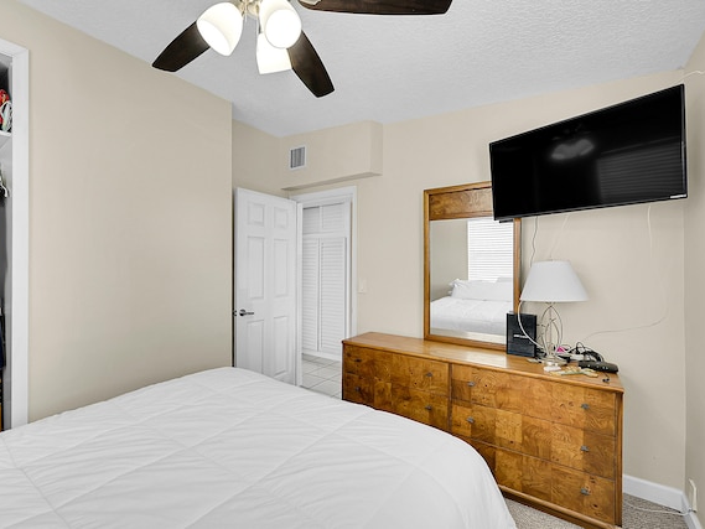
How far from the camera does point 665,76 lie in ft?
7.50

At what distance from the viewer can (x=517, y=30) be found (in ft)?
6.43

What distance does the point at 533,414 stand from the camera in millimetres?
2143

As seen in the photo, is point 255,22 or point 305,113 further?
point 305,113

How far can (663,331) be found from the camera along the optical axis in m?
2.27

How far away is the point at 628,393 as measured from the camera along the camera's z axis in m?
2.37

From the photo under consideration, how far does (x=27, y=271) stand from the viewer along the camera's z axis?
1.81m

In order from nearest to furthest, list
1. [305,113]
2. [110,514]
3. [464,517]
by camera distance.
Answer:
[110,514], [464,517], [305,113]

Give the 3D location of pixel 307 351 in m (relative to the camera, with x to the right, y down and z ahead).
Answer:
(-0.63, 1.21, 5.09)

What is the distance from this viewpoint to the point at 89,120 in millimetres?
2074

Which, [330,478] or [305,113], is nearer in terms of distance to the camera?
[330,478]

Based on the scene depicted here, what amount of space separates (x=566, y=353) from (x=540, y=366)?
0.23 m

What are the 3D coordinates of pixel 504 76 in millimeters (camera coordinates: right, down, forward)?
(993, -1231, 2413)

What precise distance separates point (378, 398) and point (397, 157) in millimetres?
2037

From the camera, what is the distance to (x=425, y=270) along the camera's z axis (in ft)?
10.0

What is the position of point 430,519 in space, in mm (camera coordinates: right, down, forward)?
(214, 704, 1014)

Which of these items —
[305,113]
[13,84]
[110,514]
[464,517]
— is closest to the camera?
[110,514]

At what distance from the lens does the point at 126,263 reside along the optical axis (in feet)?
7.34

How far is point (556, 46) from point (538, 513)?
2.64 m

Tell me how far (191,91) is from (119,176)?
0.85 metres

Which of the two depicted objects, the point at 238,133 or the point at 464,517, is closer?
the point at 464,517

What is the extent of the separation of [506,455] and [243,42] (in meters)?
2.88

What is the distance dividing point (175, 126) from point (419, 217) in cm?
200
